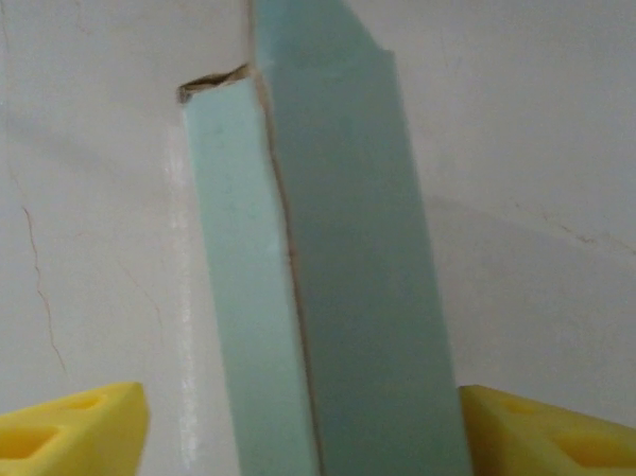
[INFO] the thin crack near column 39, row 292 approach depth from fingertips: 128 mm.
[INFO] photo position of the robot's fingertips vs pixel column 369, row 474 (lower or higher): Higher.
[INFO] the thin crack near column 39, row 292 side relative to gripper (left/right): Left.
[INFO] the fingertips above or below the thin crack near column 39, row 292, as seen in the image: Below.
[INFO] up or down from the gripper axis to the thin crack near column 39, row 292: Down.
